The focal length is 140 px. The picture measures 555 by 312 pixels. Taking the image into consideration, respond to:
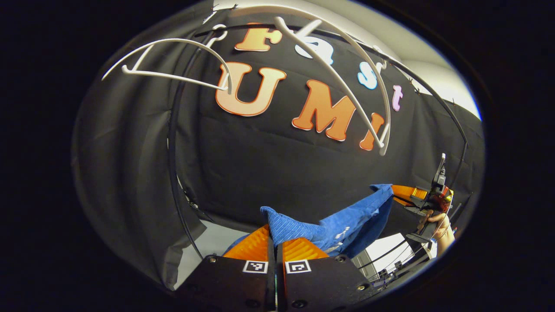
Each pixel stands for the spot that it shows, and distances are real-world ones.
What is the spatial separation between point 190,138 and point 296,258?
793 millimetres

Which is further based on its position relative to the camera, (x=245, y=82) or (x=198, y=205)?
(x=198, y=205)

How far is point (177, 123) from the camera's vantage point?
1.878ft

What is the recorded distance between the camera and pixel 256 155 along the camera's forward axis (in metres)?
0.724

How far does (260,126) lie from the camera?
25.80 inches

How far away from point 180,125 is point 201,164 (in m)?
0.288

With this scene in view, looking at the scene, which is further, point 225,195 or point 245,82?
point 225,195

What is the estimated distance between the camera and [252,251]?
0.269 ft

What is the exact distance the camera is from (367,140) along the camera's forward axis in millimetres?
730

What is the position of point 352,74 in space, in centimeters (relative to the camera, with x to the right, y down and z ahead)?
(42.8, -54.0, 55.6)

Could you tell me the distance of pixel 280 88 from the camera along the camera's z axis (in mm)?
575

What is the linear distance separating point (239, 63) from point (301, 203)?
101.0cm

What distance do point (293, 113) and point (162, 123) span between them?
671mm

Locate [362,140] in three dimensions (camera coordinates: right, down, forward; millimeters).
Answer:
(525, -124, 727)

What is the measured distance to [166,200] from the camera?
0.610 metres

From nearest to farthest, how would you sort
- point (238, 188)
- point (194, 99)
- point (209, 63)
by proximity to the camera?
point (209, 63) → point (194, 99) → point (238, 188)

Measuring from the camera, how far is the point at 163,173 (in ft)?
1.903

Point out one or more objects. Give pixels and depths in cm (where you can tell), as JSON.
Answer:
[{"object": "thin dark rail", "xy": [172, 143], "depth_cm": 22.6}, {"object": "blue cloth", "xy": [347, 225]}]
